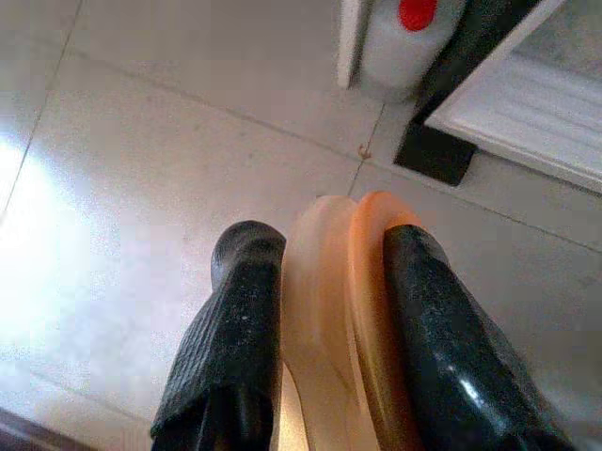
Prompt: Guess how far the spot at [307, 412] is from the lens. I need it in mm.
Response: The camera is 75 millimeters from the spot at [307, 412].

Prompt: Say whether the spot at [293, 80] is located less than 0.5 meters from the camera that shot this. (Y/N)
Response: N

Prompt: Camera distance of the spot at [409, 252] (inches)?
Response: Depth: 3.1 inches.

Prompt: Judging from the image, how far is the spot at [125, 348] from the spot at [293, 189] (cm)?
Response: It's about 42.1 centimeters.

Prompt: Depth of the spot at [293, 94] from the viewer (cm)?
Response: 66.6 centimeters or so.

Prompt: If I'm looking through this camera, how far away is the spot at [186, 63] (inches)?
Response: Close to 26.8 inches.

